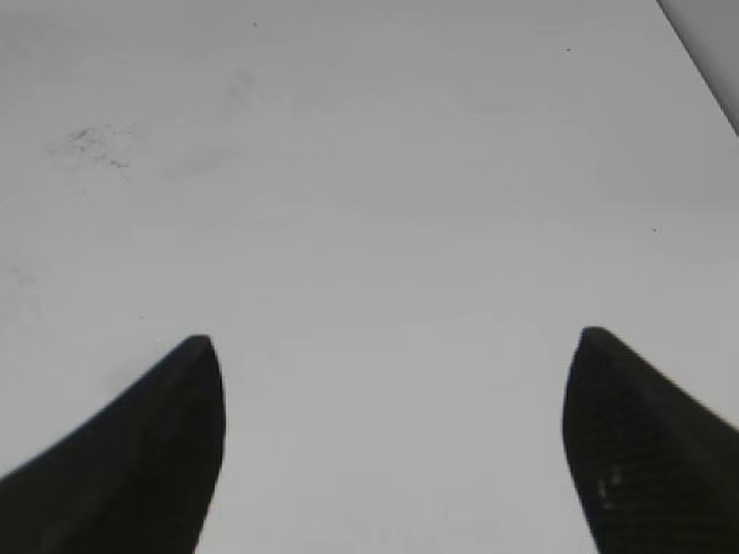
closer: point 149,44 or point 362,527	point 362,527
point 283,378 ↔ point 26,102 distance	285 mm
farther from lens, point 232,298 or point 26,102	point 26,102
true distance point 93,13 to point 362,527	438 mm
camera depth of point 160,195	437 mm
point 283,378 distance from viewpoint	365 mm
